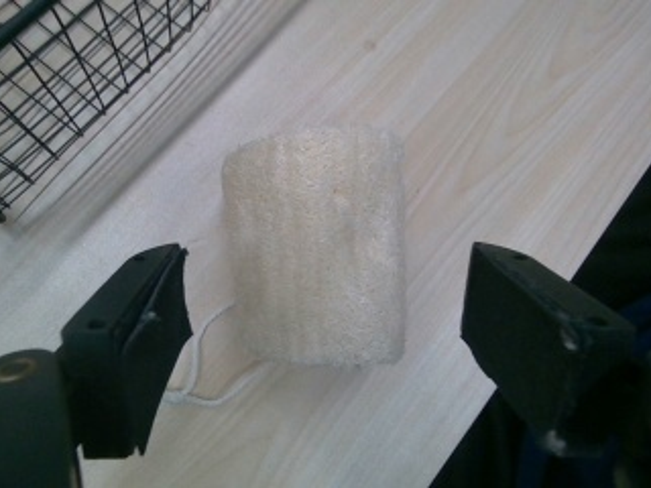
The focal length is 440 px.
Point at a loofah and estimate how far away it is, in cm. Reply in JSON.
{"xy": [310, 179], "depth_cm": 13.5}
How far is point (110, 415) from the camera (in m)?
0.07
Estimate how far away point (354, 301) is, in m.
0.14
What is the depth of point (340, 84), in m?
0.21
